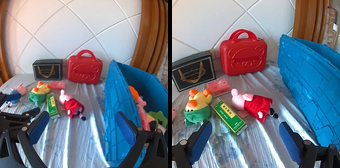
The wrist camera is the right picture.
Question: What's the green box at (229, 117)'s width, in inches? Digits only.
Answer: 2.2

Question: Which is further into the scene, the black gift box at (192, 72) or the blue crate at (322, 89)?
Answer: black gift box

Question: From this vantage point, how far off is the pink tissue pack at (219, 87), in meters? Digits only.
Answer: 0.501

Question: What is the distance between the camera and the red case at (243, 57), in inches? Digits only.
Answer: 22.1

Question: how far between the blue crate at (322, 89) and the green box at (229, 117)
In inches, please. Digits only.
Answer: 14.0

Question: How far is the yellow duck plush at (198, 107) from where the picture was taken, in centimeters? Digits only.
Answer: 37.2

